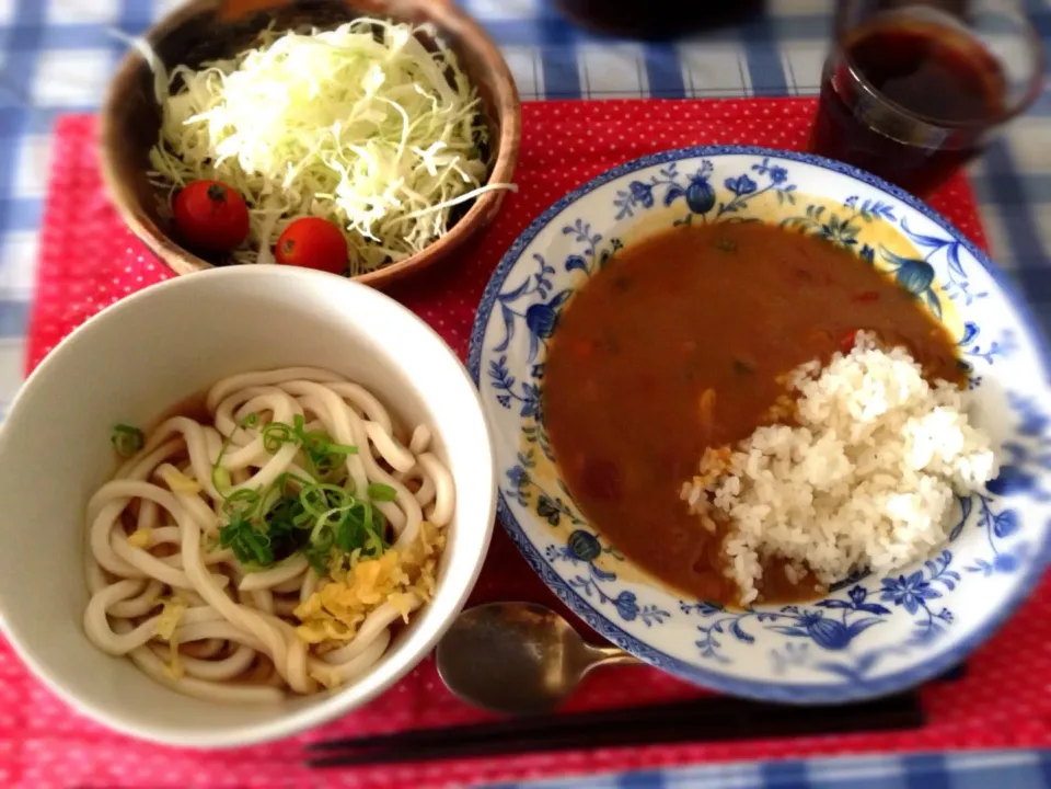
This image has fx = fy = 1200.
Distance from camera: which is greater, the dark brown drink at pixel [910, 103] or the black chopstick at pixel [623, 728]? The dark brown drink
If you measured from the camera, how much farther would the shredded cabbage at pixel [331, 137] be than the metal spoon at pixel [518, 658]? Around 7.8 cm
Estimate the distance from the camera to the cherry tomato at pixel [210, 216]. Around 44.4 cm
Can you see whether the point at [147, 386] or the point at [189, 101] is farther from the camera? The point at [189, 101]
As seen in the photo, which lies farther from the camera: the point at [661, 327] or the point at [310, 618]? The point at [661, 327]
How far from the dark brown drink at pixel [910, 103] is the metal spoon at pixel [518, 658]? Around 26.0 cm
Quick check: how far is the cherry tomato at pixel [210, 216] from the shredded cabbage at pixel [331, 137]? Around 6.4 cm
